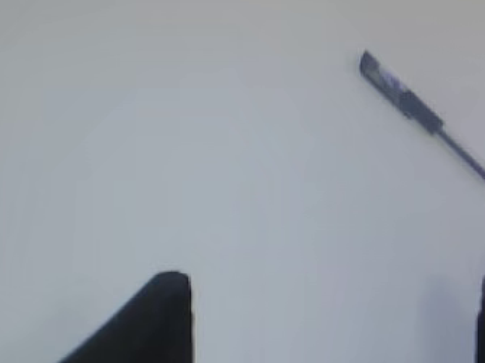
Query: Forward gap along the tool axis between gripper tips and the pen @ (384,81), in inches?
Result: 12.4 inches.
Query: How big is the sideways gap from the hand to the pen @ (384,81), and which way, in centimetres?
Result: Right: 3.4 centimetres.
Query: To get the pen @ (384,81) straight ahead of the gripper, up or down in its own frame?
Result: Down.
